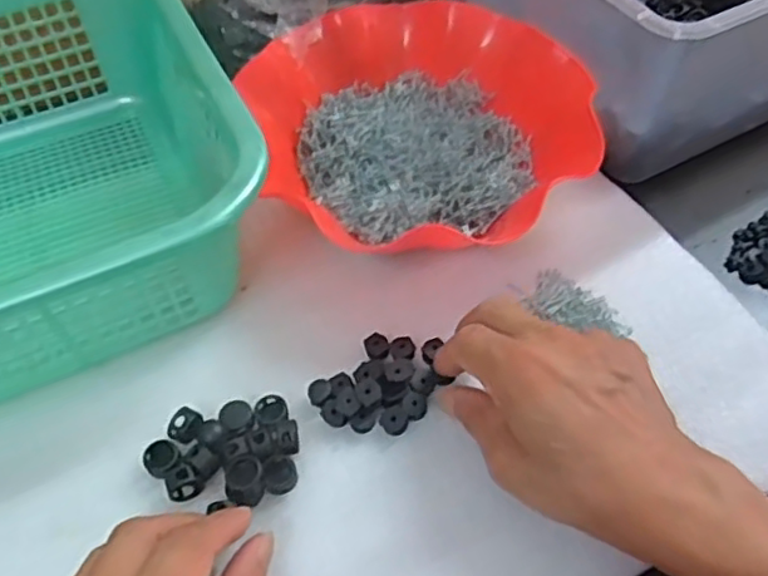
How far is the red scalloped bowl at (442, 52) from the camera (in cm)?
48.3
